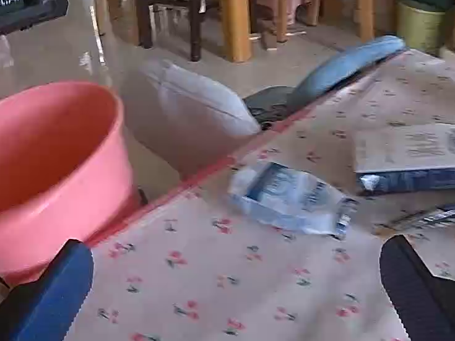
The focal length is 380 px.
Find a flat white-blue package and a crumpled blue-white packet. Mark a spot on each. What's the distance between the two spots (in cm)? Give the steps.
Flat white-blue package: pixel (447, 157), depth ≈ 26.6 cm
Crumpled blue-white packet: pixel (290, 199), depth ≈ 27.0 cm
Gap across the image ≈ 12.9 cm
Depth gap = 27.0 - 26.6 = 0.4 cm
Straight-line distance = √(gap across the image² + depth gap²) = √(12.9² + 0.4²) = 12.9 cm
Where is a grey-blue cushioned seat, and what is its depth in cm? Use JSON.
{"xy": [200, 100], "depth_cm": 41.8}
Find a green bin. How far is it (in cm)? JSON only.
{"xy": [420, 22], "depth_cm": 137.5}
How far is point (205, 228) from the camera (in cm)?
27.8
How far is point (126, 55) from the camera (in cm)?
171.2
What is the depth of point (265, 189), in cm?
27.8
